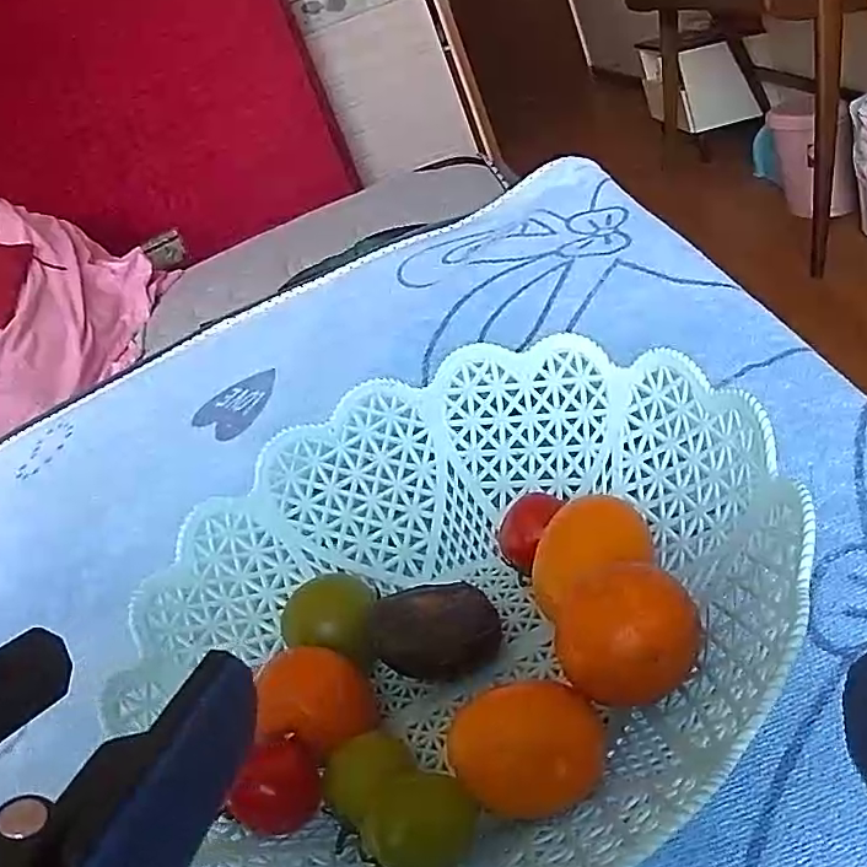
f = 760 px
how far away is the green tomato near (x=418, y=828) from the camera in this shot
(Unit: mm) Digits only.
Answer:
166
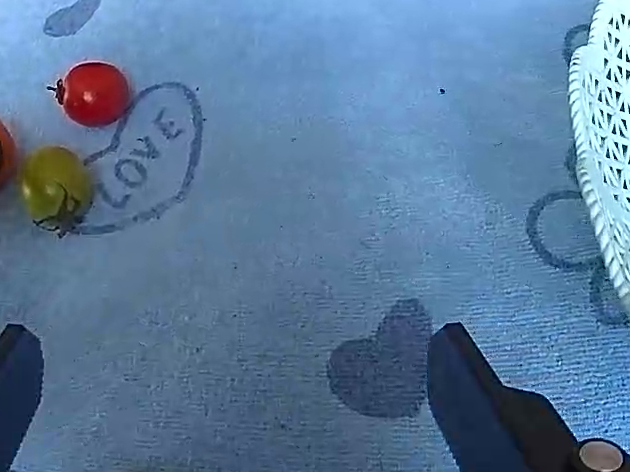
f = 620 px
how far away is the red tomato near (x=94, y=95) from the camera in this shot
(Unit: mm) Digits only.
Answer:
252
